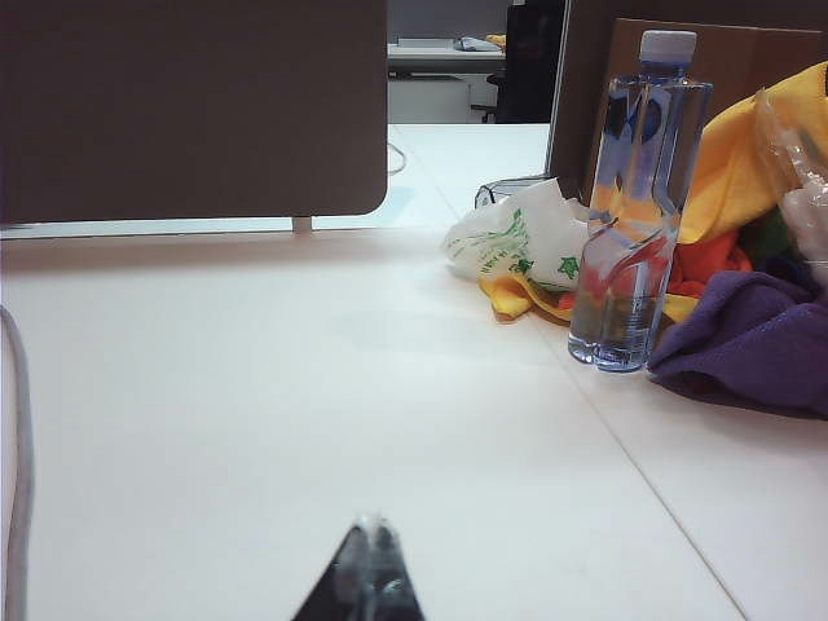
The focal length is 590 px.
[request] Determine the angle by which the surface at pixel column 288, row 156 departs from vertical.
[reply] About 3°.
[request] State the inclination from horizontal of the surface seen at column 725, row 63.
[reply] About 88°.
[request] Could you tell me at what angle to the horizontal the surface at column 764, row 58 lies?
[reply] About 88°.
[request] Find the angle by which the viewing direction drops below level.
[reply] About 27°.
